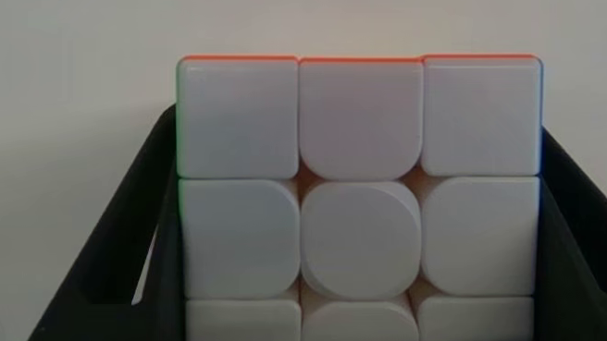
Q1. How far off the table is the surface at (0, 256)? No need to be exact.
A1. The surface at (0, 256) is 0 centimeters above the table.

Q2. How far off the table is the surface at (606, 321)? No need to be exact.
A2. Measured up from the table, the surface at (606, 321) is at 10 centimeters.

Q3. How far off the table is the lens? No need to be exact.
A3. The camera is 18 centimeters above the table.

